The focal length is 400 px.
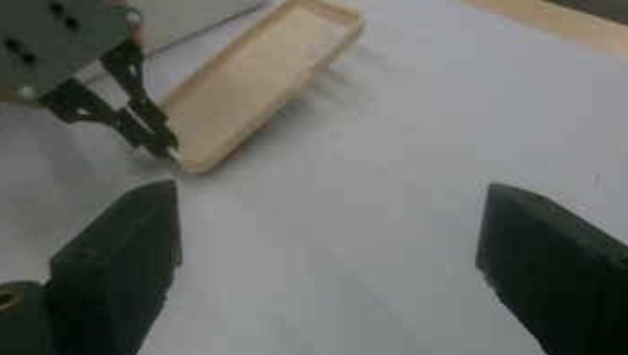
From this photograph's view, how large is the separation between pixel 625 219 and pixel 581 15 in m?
0.28

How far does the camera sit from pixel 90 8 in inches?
6.53

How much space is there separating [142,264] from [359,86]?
10.65 inches

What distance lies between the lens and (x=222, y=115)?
28.3cm

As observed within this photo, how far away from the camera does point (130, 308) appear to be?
7.0 centimetres

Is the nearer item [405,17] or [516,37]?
[516,37]

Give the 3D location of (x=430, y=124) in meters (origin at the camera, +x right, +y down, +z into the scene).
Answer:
(0.083, -0.038, 0.289)

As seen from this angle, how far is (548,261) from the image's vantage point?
7.9 centimetres

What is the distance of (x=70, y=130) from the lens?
0.990 ft

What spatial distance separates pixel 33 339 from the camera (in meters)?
0.05

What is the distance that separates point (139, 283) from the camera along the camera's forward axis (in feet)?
0.24

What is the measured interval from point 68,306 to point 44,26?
15.1 cm

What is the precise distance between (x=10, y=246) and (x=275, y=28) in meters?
0.25

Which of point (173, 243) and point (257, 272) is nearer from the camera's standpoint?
point (173, 243)

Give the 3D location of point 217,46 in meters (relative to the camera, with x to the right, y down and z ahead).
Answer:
(-0.092, -0.124, 0.370)

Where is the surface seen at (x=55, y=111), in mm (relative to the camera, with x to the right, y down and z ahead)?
(-143, -36, 211)

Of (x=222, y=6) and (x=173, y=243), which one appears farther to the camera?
(x=222, y=6)

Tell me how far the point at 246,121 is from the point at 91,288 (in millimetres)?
210

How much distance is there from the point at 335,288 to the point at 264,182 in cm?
8.6

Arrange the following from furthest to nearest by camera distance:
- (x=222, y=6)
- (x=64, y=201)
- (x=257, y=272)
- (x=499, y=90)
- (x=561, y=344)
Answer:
1. (x=222, y=6)
2. (x=499, y=90)
3. (x=64, y=201)
4. (x=257, y=272)
5. (x=561, y=344)

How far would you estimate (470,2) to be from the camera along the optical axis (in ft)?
1.45

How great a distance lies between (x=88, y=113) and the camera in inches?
9.34

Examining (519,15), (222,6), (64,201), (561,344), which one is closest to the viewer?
(561,344)
